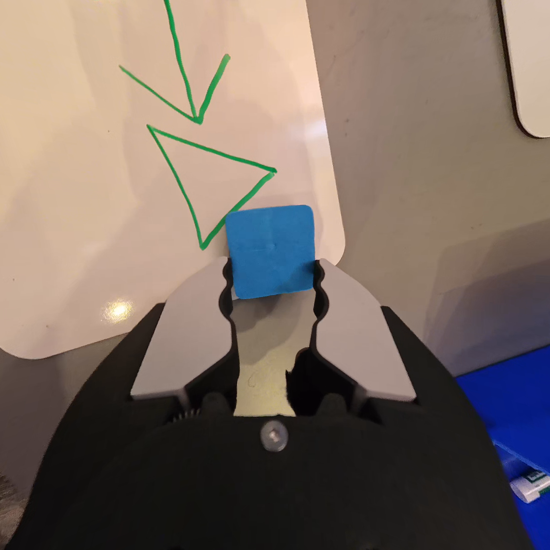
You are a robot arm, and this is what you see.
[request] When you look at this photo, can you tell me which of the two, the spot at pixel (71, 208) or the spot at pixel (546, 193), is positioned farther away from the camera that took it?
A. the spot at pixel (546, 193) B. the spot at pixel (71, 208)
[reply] A
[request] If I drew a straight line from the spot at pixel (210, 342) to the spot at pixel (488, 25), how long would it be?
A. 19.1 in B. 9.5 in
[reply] B
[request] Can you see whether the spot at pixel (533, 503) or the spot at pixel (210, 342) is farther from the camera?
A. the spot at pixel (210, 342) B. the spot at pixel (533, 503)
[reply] B
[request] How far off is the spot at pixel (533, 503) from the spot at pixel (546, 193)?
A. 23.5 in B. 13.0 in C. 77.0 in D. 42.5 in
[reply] B
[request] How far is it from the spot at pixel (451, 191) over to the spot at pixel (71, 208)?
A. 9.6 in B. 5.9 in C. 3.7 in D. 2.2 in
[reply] A
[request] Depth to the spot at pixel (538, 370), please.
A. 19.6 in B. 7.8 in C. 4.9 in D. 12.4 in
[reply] B
